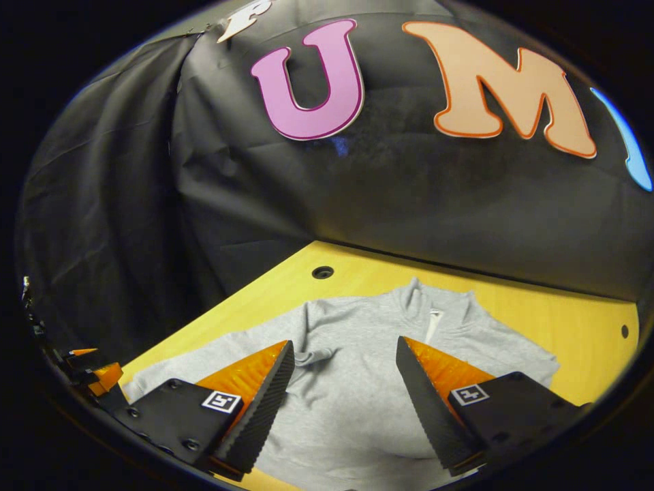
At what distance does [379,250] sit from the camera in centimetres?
56.9

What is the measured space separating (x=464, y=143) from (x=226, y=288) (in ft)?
3.039

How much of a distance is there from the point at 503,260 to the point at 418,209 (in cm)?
22.8

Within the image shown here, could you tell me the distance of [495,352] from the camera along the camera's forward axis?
8.82 inches

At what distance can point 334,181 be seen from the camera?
0.476 metres

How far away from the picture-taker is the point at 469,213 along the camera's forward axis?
35.4 centimetres

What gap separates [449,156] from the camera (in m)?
0.318

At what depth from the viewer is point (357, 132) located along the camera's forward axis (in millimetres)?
378

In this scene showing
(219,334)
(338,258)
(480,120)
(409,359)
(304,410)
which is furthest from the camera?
(338,258)

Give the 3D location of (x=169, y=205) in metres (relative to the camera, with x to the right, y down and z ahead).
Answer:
(-0.546, -0.158, 0.600)

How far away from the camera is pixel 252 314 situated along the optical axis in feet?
1.390

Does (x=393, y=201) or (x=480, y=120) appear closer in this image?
(x=480, y=120)

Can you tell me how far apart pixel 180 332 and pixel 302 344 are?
288 millimetres

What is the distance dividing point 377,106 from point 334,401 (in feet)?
1.791

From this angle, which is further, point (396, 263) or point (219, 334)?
point (396, 263)

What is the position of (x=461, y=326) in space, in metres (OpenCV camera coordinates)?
(0.220, 0.152, 0.289)

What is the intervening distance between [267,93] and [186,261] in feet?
2.306

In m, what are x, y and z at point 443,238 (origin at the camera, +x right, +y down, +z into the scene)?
(0.244, -0.018, 0.414)

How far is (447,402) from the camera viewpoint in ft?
0.190

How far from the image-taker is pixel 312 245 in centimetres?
67.0

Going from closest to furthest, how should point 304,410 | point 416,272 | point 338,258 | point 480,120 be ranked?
point 304,410, point 480,120, point 416,272, point 338,258

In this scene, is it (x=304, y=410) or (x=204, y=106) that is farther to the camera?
(x=204, y=106)

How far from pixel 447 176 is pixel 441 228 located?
0.126 m
